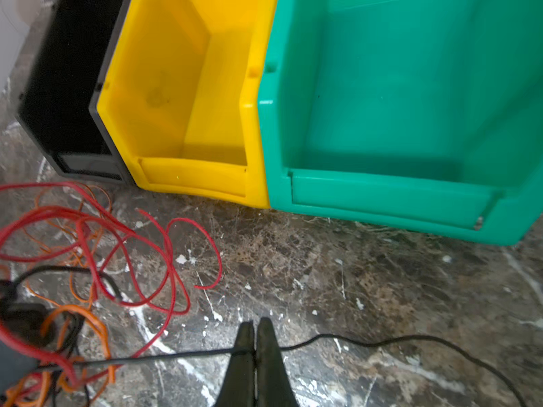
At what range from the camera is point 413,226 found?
125 millimetres

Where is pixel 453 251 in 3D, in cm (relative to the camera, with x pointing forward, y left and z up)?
(14.2, -10.7, -2.6)

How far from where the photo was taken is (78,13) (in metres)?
0.218

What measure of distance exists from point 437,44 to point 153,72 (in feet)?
0.686

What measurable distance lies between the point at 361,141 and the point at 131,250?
227 millimetres

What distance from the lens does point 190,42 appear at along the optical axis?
20.6 cm

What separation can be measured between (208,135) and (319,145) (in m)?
0.104

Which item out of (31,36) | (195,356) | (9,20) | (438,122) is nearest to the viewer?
(438,122)

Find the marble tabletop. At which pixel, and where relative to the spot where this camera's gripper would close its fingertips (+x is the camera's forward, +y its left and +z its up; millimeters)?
[354,282], offset (60, -62, 1)

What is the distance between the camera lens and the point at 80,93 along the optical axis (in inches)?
9.00

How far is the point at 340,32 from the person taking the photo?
0.615 ft

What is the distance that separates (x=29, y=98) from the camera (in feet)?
0.630

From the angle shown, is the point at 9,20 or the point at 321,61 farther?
the point at 9,20

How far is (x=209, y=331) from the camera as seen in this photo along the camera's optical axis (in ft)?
0.584

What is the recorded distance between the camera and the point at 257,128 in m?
0.119

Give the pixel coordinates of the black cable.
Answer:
[179, 355]

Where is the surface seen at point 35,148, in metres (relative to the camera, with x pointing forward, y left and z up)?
(0.312, 0.347, 0.075)

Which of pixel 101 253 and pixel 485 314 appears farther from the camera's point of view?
pixel 101 253

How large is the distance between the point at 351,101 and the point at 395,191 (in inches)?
3.41

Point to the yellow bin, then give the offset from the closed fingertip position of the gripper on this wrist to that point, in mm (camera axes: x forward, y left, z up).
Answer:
(194, 178), offset (68, 50, 67)

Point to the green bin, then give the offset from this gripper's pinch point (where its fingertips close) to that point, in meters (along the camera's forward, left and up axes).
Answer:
[390, 202], offset (0.027, -0.068, 0.050)
